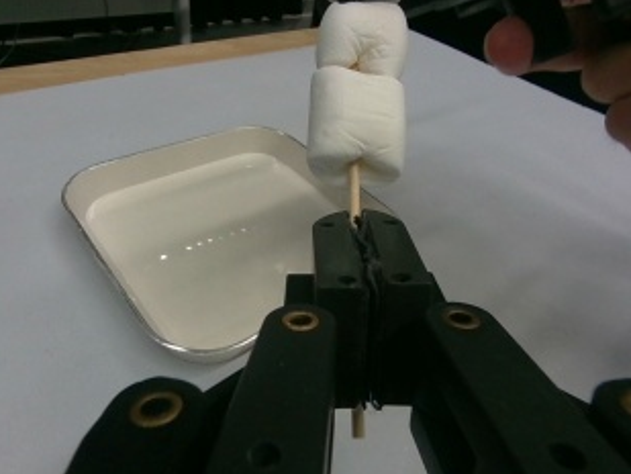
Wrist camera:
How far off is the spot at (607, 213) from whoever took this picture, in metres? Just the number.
0.332
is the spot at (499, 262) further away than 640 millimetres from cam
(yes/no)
No
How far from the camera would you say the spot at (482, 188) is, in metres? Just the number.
0.332
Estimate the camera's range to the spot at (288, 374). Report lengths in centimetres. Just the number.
6.0
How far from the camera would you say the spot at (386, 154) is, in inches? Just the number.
4.5
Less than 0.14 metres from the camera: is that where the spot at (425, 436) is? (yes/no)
Yes
